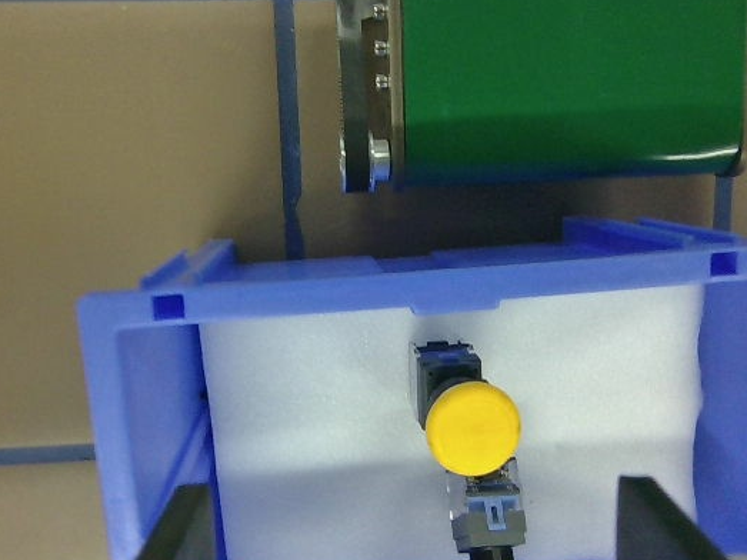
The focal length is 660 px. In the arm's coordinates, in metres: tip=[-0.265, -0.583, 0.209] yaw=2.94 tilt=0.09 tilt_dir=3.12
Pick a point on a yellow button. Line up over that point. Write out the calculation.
Yellow button: pixel (474, 419)
Where the gripper would land: (356, 339)
Error right in the picture ≈ 0.042 m
Error up in the picture ≈ -0.019 m
Picture right, in the arm's axes = (cos(yaw), sin(yaw)) = (cos(2.94), sin(2.94)) = (-0.980, 0.200)
Picture up, in the arm's axes = (-sin(yaw), cos(yaw)) = (-0.200, -0.980)
Move = error right · picture right + error up · picture up = 0.042 · (-0.980, 0.200) + (-0.019) · (-0.200, -0.980) = (-0.037, 0.027) m
Goal = tip + move = (-0.265, -0.583) + (-0.037, 0.027) = (-0.302, -0.556) m
Distance to move = √((-0.037)² + 0.027²) = 0.046 m
Already lined up (within 0.02 m)? 0.046 ≥ 0.02, so no
